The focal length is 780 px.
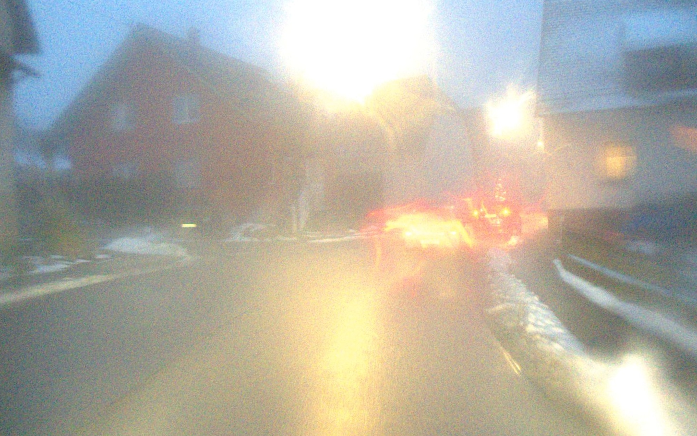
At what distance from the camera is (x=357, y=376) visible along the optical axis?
7.06 m

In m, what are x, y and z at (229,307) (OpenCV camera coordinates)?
(-1.76, 1.25, 11.42)

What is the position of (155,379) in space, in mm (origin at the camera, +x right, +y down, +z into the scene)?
(-1696, 1350, 6783)

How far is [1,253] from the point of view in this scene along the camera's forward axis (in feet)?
57.3

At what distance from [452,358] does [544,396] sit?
164 centimetres

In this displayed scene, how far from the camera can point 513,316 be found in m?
10.5

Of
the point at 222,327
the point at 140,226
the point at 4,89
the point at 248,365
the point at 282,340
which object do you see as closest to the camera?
the point at 248,365

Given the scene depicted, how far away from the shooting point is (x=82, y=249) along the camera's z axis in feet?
62.5

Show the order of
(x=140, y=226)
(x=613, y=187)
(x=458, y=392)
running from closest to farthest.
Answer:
(x=458, y=392) → (x=613, y=187) → (x=140, y=226)

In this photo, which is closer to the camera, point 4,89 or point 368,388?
point 368,388

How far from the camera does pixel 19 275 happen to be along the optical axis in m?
15.3

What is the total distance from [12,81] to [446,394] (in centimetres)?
1534

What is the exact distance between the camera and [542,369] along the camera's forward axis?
7273 mm

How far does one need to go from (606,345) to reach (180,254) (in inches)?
566

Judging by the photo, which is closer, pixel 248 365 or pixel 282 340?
pixel 248 365

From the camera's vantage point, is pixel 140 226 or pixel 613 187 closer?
pixel 613 187

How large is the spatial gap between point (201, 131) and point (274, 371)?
29360mm

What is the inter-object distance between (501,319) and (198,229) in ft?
68.8

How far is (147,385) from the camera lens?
6552mm

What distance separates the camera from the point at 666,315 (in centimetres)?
952

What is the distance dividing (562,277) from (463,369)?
914cm

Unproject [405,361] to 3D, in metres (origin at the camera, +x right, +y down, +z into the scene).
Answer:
(0.55, 1.33, 7.63)

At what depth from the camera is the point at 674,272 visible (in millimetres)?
9440
